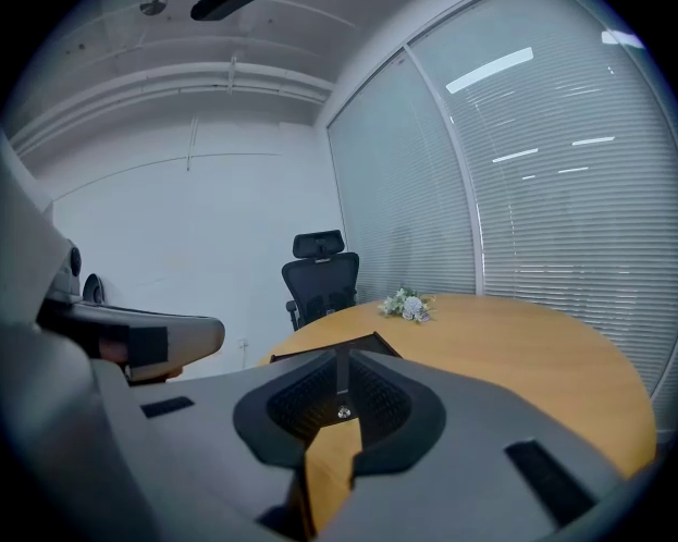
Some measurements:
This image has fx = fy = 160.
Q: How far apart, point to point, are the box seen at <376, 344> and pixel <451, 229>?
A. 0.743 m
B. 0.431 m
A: A.
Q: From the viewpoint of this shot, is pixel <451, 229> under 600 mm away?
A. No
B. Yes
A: A.
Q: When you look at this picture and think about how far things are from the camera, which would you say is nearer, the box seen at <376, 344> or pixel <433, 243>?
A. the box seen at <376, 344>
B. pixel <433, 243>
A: A.
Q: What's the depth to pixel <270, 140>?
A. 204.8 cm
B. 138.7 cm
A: B.
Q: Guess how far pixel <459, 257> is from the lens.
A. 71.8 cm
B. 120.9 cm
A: A.
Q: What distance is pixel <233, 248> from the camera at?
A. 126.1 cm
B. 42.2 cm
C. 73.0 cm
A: A.
